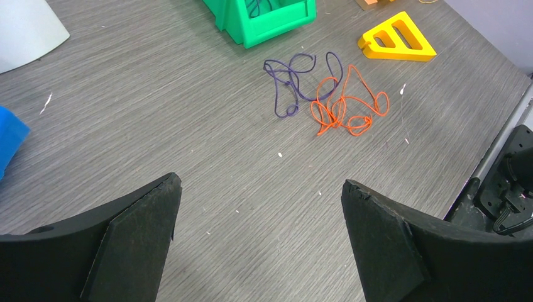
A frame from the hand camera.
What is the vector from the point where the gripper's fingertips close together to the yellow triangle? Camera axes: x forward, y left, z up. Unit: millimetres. [264, -200, 171]
